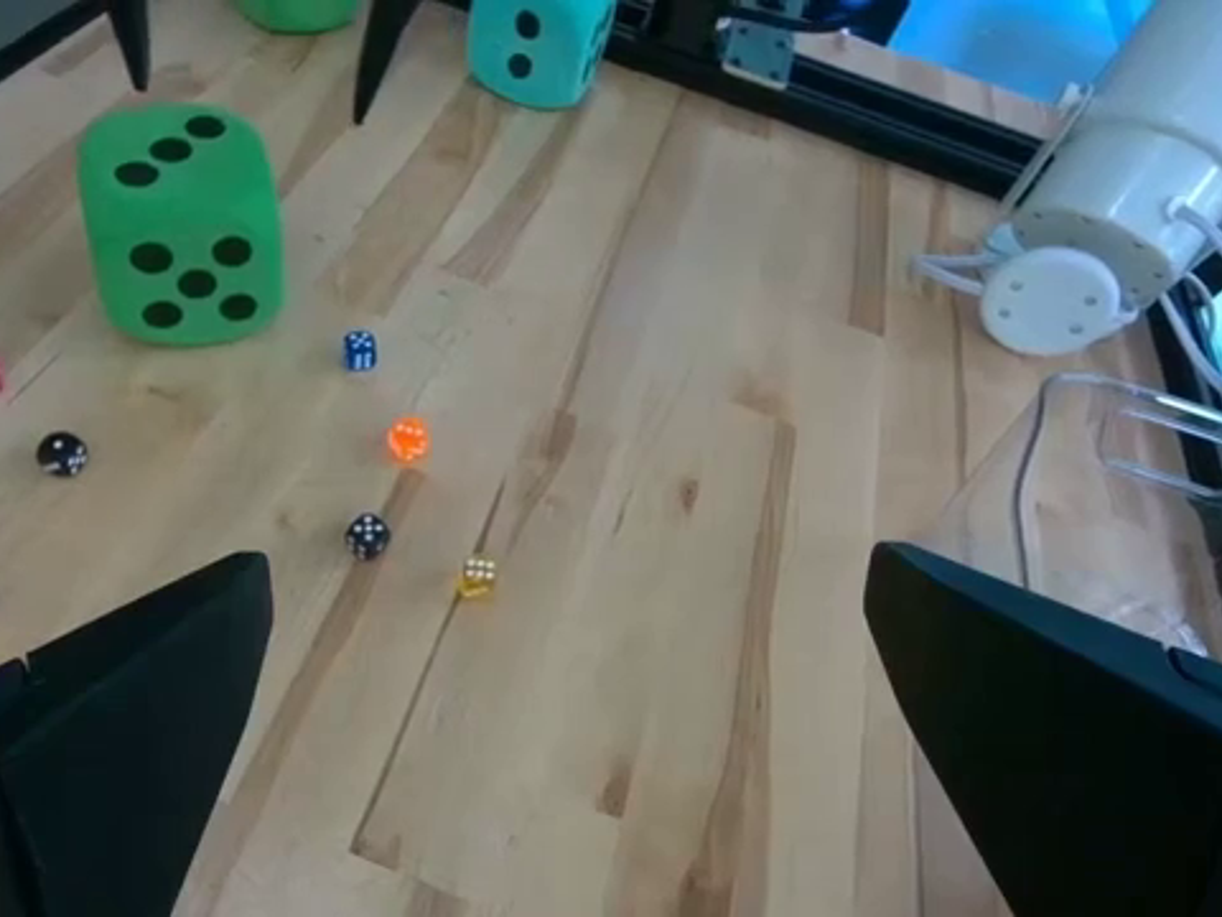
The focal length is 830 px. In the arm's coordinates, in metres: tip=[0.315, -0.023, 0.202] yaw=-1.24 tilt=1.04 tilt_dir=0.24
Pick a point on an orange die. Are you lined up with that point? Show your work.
Orange die: at (408, 434)
Where the gripper would land, going straight down: (442, 906)
Offset right in the image ≈ -0.027 m
Offset up in the image ≈ 0.184 m
Image right, in the arm's axes = (cos(yaw), sin(yaw)) = (cos(-1.24), sin(-1.24)) = (0.325, -0.946)
Image up, in the arm's axes = (-sin(yaw), cos(yaw)) = (0.946, 0.325)
Move = offset right * image right + offset up * image up = -0.027 * (0.325, -0.946) + 0.184 * (0.946, 0.325) = (0.165, 0.085) m
Target = tip + move = (0.315, -0.023) + (0.165, 0.085) = (0.480, 0.062) m
Distance to move = sqrt(0.165^2 + 0.085^2) = 0.186 m
Lined up (within 0.02 m)? 0.186 >= 0.02, so no
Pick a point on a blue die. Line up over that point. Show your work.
Blue die: at (357, 342)
Where the gripper would land, going straight down: (442, 906)
Offset right in the image ≈ -0.055 m
Offset up in the image ≈ 0.234 m
Image right, in the arm's axes = (cos(yaw), sin(yaw)) = (cos(-1.24), sin(-1.24)) = (0.325, -0.946)
Image up, in the arm's axes = (-sin(yaw), cos(yaw)) = (0.946, 0.325)
Move = offset right * image right + offset up * image up = -0.055 * (0.325, -0.946) + 0.234 * (0.946, 0.325) = (0.203, 0.128) m
Target = tip + move = (0.315, -0.023) + (0.203, 0.128) = (0.518, 0.105) m
Distance to move = sqrt(0.203^2 + 0.128^2) = 0.240 m
Already lined up (within 0.02 m)? 0.240 >= 0.02, so no
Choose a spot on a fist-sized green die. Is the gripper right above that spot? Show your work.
Fist-sized green die: at (176, 189)
Where the gripper would land, going straight down: (442, 906)
Offset right in the image ≈ -0.130 m
Offset up in the image ≈ 0.241 m
Image right, in the arm's axes = (cos(yaw), sin(yaw)) = (cos(-1.24), sin(-1.24)) = (0.325, -0.946)
Image up, in the arm's axes = (-sin(yaw), cos(yaw)) = (0.946, 0.325)
Move = offset right * image right + offset up * image up = -0.130 * (0.325, -0.946) + 0.241 * (0.946, 0.325) = (0.186, 0.201) m
Target = tip + move = (0.315, -0.023) + (0.186, 0.201) = (0.501, 0.178) m
Distance to move = sqrt(0.186^2 + 0.201^2) = 0.274 m
Lined up (within 0.02 m)? 0.274 >= 0.02, so no
